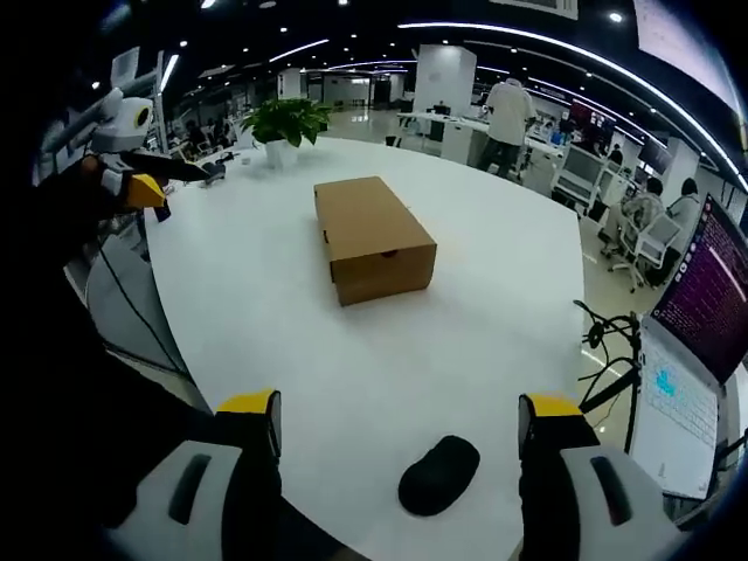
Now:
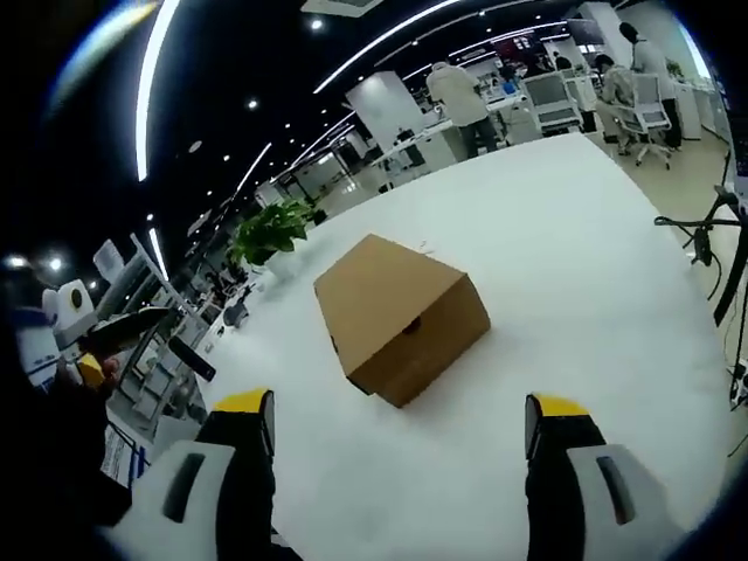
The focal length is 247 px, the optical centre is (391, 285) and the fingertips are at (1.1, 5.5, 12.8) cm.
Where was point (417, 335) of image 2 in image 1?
[389, 261]
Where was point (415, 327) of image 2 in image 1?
[390, 256]
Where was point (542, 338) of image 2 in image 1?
[458, 314]
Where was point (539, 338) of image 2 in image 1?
[456, 312]
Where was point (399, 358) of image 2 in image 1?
[367, 269]
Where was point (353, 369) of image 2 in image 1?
[337, 259]
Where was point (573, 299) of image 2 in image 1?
[490, 305]
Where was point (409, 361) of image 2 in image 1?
[373, 276]
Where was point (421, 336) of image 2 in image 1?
[390, 263]
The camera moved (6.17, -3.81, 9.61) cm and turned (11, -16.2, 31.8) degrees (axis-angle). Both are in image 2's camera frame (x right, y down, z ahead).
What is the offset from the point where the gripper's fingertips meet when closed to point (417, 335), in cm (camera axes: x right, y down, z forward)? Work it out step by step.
Same point in image 1: (389, 261)
Lens distortion: small
With the camera's turn undone = (389, 261) rotated by (-11, 16.2, -31.8) degrees = (457, 292)
Shift in y = 292 - 335 = -43 px
Pixels from centre = 292 - 285 = 7 px
Depth = (focal length * move down - pixels from centre * move ahead) / shift = (247 * (-3.81) - 7 * 9.61) / (-43) = (-941.07 - 67.27) / (-43) = -1008.34 / (-43) = 23.4 cm
Right of the camera = (x - centre x) * depth / focal length = (417 - 391) * 23.4 / 247 = 2.5 cm
Down from the camera = (y - centre y) * depth / focal length = (335 - 285) * 23.4 / 247 = 4.7 cm
Offset = (right, down, depth) - fingertips = (2.5, 4.7, 23.4) - (1.1, 5.5, 12.8) = (1.4, -0.8, 10.6) cm
Between the fingers? no
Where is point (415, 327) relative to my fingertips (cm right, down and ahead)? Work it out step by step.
Same point in image 1: (390, 256)
Lens distortion: small
With the camera's turn undone = (390, 256) rotated by (-11, 16.2, -31.8) degrees = (455, 287)
Shift in x = 455 - 415 = 40 px
Pixels from centre = 455 - 391 = 64 px
Depth = (focal length * move right - pixels from centre * move ahead) / shift = (247 * 6.17 - 64 * 9.61) / 40 = (1523.99 - 615.04) / 40 = 908.95 / 40 = 22.7 cm
Right of the camera: about 2.2 cm
Down from the camera: about 4.0 cm
Offset = (right, down, depth) - fingertips = (2.2, 4.0, 22.7) - (1.1, 5.5, 12.8) = (1.1, -1.5, 9.9) cm
Between the fingers? no
